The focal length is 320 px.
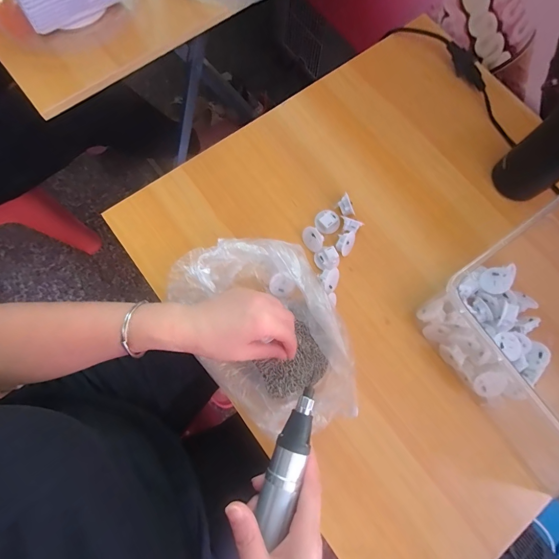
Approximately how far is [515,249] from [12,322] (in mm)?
638

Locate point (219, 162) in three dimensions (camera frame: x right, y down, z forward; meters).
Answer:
(-0.082, -0.162, 0.443)

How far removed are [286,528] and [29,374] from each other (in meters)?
0.275

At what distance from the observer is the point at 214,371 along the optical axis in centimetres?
35.1

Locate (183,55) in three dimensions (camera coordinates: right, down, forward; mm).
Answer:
(-197, -461, 662)

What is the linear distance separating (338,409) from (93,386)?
12.20 inches

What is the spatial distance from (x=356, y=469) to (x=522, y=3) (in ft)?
2.244

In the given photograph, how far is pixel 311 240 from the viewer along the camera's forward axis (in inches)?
16.00

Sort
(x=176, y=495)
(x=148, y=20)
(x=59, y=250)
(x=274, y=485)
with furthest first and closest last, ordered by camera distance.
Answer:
(x=59, y=250)
(x=148, y=20)
(x=176, y=495)
(x=274, y=485)

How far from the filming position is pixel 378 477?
0.369 meters

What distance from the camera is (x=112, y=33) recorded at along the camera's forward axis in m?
0.463

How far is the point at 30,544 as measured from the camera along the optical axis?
17.6 centimetres

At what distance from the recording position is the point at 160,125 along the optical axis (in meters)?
0.805

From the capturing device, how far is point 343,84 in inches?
19.97

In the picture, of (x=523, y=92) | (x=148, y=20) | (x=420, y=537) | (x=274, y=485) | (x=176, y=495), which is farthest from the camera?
(x=523, y=92)

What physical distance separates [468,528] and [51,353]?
476mm

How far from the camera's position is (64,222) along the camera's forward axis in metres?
0.814

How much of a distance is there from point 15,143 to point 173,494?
2.074 feet

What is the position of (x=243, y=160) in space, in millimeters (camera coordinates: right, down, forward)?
(-51, -168, 451)

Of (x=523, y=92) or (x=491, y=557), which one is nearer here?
(x=491, y=557)

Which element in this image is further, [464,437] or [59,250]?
[59,250]

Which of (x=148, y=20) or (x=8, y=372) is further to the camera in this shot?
(x=148, y=20)

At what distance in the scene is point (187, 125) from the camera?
805 mm
